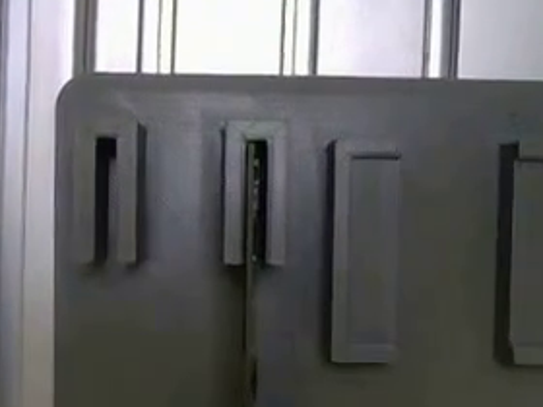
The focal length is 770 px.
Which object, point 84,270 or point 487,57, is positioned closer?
point 84,270

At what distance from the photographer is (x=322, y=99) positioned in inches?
8.22

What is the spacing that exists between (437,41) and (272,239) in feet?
0.265

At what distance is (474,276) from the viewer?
0.211m

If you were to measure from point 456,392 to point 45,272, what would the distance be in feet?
0.384

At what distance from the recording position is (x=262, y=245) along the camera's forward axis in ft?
0.619

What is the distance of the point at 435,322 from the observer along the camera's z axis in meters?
0.209

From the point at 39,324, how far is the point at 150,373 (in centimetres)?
3.4

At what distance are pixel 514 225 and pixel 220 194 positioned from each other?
3.05 inches

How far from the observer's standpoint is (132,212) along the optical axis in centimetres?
18.0

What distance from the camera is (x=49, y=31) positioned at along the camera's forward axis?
0.686ft

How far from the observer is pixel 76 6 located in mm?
210

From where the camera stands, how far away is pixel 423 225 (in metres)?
0.210

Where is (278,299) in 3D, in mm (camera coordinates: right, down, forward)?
(2, 26, 205)

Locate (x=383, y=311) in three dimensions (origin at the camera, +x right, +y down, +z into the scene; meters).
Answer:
(0.029, 0.028, 0.201)

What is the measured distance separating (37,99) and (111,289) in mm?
57

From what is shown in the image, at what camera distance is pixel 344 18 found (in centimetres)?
21.7

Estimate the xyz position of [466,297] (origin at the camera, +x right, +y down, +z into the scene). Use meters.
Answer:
(0.052, 0.026, 0.210)

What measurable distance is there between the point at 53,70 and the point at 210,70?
43mm
